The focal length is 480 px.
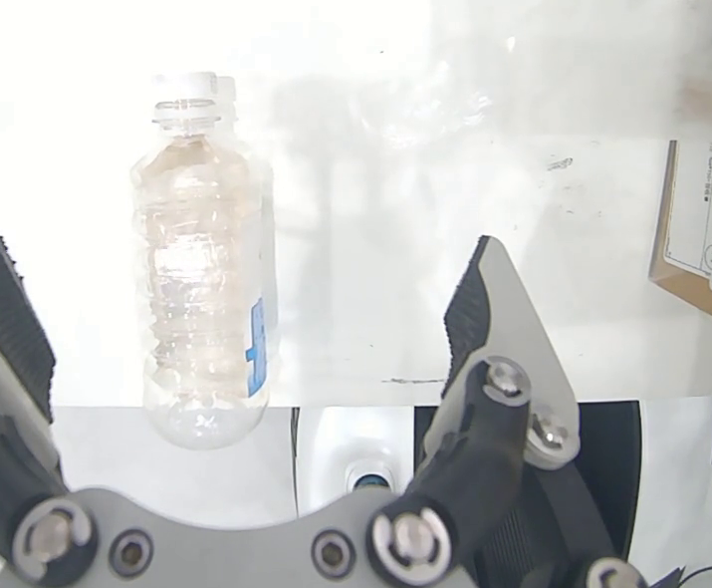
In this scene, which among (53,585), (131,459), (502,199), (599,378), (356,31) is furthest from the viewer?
(131,459)

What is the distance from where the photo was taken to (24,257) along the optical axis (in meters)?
0.239

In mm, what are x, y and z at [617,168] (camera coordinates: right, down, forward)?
(138, -67, 280)

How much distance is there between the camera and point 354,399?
12.26 inches

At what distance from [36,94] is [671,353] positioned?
39.8cm

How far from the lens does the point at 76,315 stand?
0.259m

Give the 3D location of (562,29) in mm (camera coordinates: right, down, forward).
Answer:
(103, -131, 244)

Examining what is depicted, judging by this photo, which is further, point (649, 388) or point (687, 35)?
point (649, 388)

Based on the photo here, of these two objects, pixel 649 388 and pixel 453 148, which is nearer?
pixel 453 148

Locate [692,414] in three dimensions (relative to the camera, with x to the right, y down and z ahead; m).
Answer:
(0.446, 0.157, 0.761)

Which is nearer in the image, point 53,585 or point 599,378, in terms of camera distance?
point 53,585

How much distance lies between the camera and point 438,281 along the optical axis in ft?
0.947

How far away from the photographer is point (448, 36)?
0.773ft

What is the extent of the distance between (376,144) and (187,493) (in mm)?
1075

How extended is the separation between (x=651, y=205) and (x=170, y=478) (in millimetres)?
1079

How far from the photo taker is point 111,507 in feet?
0.197

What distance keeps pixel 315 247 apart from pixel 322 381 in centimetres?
8.6

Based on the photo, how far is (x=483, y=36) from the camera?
23.9 cm

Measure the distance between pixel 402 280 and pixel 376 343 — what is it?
4.1cm

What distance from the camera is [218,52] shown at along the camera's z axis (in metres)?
0.217

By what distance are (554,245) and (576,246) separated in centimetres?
1.2

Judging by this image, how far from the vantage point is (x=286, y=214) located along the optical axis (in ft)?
0.843

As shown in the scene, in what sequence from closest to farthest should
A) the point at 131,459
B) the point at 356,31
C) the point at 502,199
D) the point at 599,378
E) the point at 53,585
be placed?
the point at 53,585, the point at 356,31, the point at 502,199, the point at 599,378, the point at 131,459
